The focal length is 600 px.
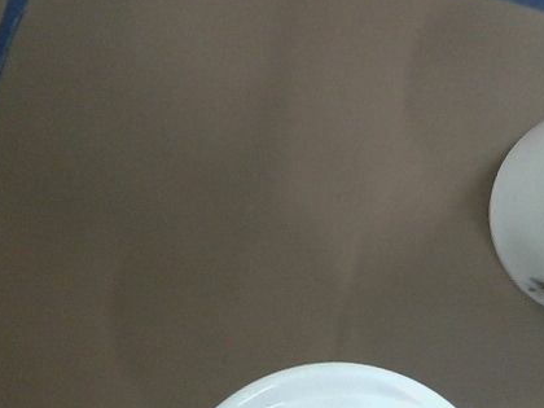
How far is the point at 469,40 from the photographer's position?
292 millimetres

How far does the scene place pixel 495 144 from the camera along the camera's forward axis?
11.30 inches

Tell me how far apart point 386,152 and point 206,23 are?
0.351ft

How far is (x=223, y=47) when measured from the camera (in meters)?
0.30

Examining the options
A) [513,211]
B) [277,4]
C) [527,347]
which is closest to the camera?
[513,211]

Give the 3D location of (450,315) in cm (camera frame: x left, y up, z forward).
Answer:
(-8.5, -5.3, 28.1)

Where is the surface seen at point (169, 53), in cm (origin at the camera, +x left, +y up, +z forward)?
(4.9, 7.2, 29.9)

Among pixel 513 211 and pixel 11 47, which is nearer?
pixel 513 211

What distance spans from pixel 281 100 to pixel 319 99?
18 millimetres

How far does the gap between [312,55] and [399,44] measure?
0.139 ft

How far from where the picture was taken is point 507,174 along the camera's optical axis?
0.26m

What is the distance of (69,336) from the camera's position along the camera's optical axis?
28.9 centimetres

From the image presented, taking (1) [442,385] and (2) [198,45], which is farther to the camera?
(2) [198,45]

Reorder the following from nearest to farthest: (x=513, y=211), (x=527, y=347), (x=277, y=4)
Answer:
(x=513, y=211) < (x=527, y=347) < (x=277, y=4)

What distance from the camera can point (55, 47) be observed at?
0.30 meters

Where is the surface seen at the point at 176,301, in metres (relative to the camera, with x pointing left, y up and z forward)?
(0.045, -0.046, 0.288)

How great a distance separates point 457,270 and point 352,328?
57 millimetres

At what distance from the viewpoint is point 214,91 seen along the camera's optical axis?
0.971 feet

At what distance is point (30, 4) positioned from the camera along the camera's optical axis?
0.995ft

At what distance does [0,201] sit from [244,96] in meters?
0.13

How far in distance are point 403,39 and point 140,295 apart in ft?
0.58

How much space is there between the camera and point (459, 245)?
0.28 metres
